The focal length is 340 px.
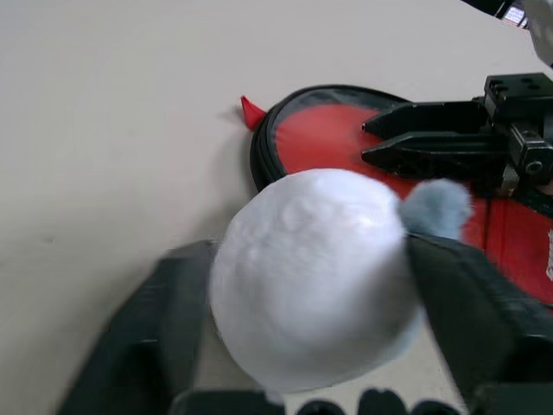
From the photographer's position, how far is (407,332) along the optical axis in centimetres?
9.5

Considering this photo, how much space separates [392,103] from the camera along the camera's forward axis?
25.1 centimetres

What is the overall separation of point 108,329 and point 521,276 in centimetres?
18.5

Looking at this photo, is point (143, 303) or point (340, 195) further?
point (340, 195)

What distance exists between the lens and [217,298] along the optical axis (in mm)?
106

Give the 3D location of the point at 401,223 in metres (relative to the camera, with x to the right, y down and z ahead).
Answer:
(0.038, 0.004, 0.103)

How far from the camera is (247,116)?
0.21 meters

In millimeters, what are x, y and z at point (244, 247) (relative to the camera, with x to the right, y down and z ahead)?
(-9, 12, 102)

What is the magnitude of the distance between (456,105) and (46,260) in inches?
8.91

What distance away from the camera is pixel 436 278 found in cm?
8.1

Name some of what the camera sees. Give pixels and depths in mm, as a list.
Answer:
- white fluffy ball (311, 276): 89 mm

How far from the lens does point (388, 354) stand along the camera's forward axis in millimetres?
95

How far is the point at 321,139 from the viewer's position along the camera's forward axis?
20.7 cm

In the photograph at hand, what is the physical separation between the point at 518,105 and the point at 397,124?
65mm

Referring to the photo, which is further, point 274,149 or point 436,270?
point 274,149

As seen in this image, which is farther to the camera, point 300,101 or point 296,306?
point 300,101

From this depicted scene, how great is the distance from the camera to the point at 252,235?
0.341 feet

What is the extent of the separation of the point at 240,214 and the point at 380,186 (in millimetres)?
48
